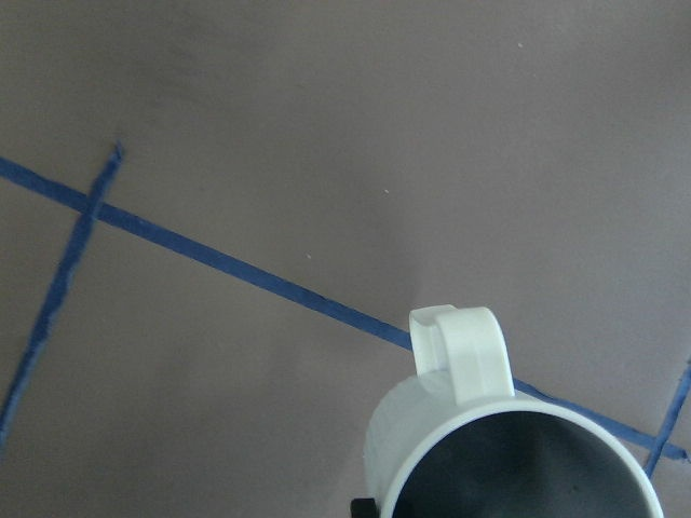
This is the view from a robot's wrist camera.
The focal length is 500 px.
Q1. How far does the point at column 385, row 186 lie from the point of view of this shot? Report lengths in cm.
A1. 30.2 cm

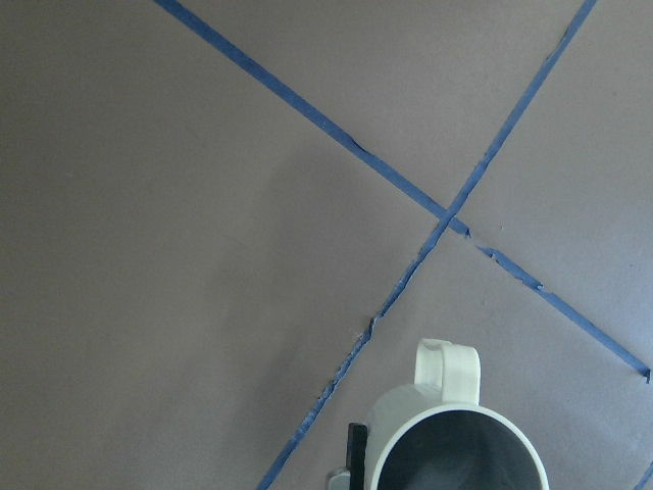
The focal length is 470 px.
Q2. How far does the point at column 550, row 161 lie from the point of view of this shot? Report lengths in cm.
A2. 42.8 cm

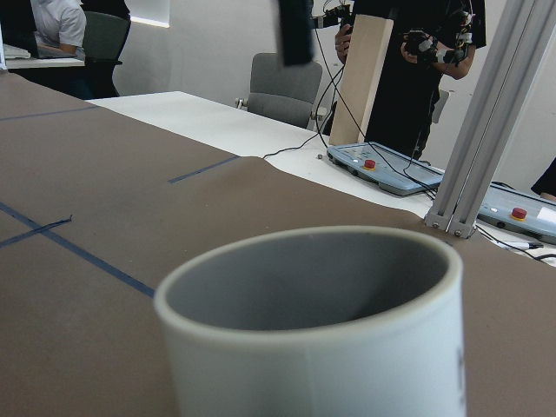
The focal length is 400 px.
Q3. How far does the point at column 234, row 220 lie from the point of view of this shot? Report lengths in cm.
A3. 55.5 cm

